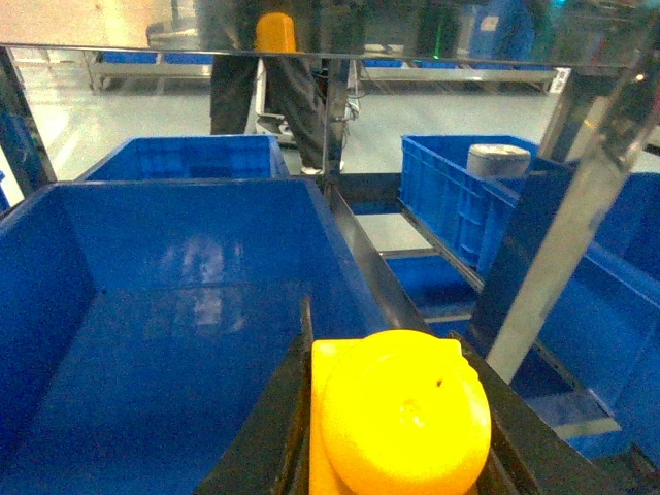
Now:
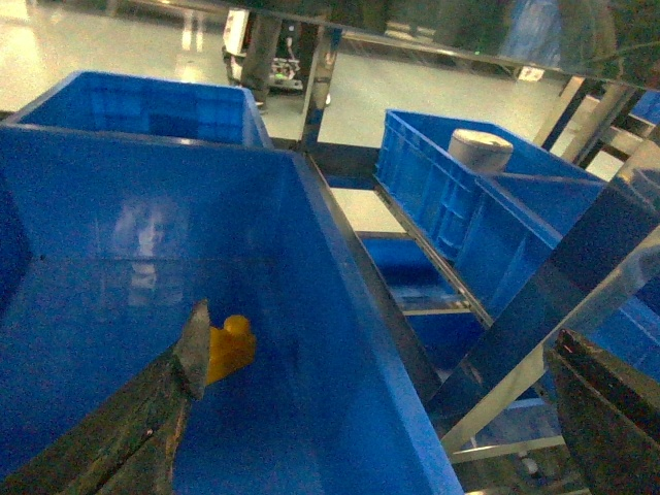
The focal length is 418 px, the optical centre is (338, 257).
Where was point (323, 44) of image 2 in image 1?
[333, 86]
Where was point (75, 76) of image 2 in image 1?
[128, 143]
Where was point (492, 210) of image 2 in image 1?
[503, 212]
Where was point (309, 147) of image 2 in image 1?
[333, 180]
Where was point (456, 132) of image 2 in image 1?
[472, 147]
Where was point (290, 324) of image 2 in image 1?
[315, 330]
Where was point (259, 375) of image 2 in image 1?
hidden
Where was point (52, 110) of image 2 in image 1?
[109, 171]
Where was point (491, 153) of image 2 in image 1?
[509, 162]
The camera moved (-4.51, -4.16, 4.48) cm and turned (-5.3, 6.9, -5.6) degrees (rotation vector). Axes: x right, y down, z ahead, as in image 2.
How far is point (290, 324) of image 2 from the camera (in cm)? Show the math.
Same point in image 1: (315, 330)
Lens distortion: small
Corrected for the turn = (315, 330) rotated by (5.3, -6.9, 5.6) degrees = (259, 286)
Disparity in y = 286 - 324 = -38 px
Pixels from centre = 286 - 257 = 29 px
Depth = (focal length × move down - pixels from centre × move ahead) / disparity = (418 × (-4.16) - 29 × 4.48) / (-38) = (-1738.88 - 129.92) / (-38) = -1868.8 / (-38) = 49.2 cm
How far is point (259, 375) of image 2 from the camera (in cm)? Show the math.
Same point in image 1: hidden, so can't triangulate
Estimated depth ≈ 44.9 cm
